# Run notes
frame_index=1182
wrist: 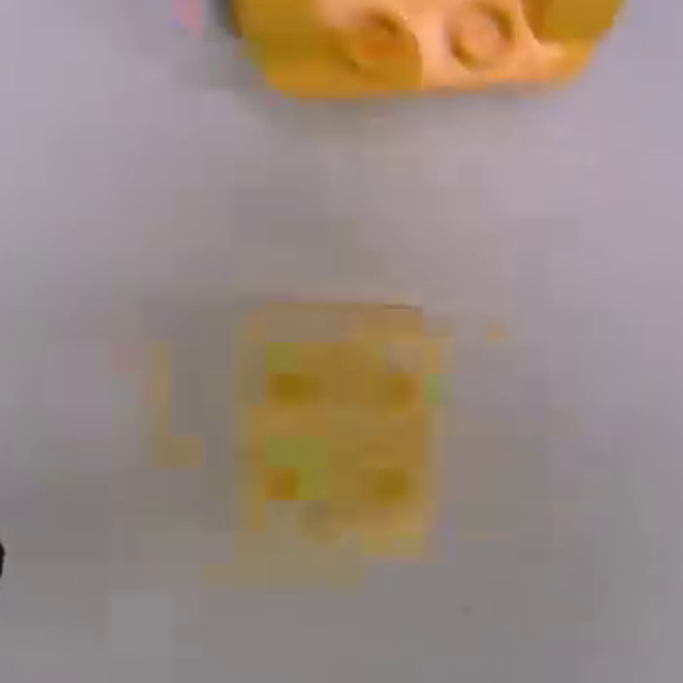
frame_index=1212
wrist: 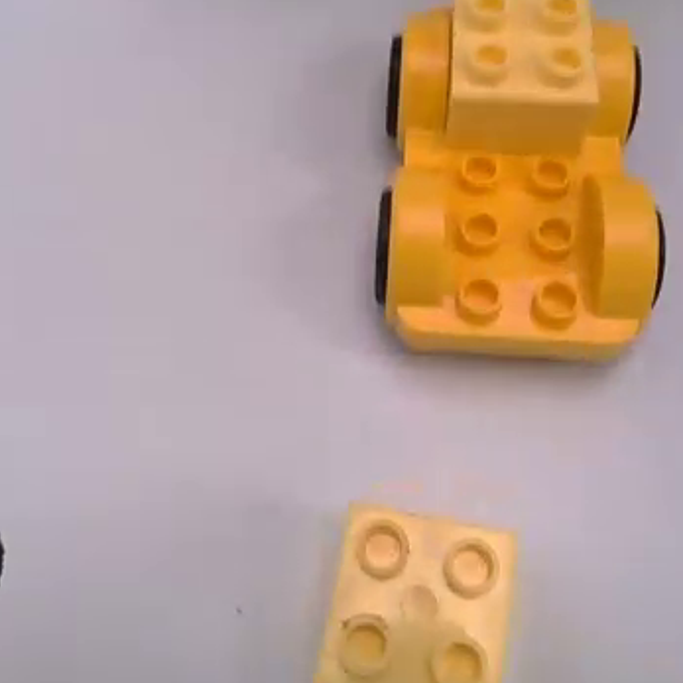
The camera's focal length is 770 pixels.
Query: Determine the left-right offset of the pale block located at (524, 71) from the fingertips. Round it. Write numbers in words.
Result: four centimetres to the right
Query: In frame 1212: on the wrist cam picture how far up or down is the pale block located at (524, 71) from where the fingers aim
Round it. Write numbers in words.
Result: three centimetres up
